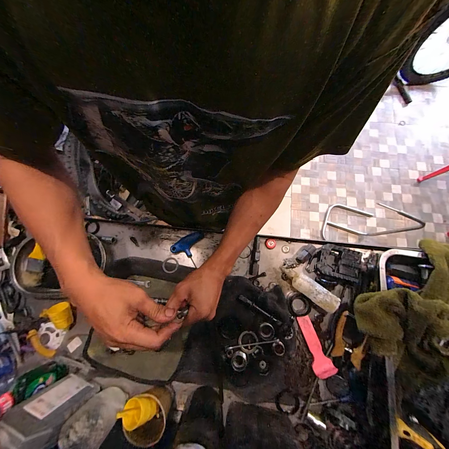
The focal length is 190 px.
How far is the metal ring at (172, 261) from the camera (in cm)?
48.2
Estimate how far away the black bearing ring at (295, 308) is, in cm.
44.8
